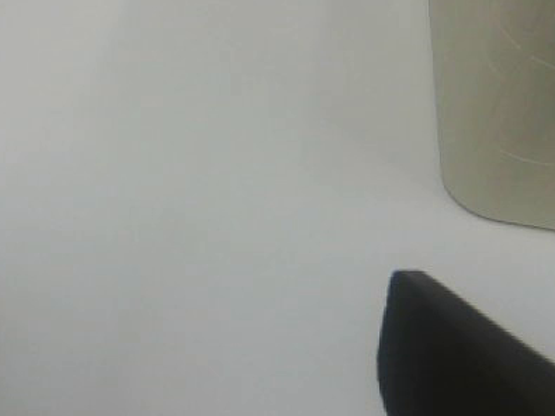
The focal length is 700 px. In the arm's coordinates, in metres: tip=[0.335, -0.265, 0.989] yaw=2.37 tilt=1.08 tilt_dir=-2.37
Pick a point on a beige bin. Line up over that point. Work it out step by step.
Beige bin: pixel (537, 52)
Where the gripper would land: below the image
Error right in the image ≈ 0.139 m
Error up in the image ≈ 0.142 m
Image right, in the arm's axes = (cos(yaw), sin(yaw)) = (cos(2.37), sin(2.37)) = (-0.717, 0.697)
Image up, in the arm's axes = (-sin(yaw), cos(yaw)) = (-0.697, -0.717)
Move = error right · image right + error up · image up = 0.139 · (-0.717, 0.697) + 0.142 · (-0.697, -0.717) = (-0.199, -0.005) m
Target = tip + move = (0.335, -0.265) + (-0.199, -0.005) = (0.136, -0.270) m
Distance to move = √((-0.199)² + (-0.005)²) = 0.199 m
Lined up to begin with (within 0.02 m)? 0.199 ≥ 0.02, so no
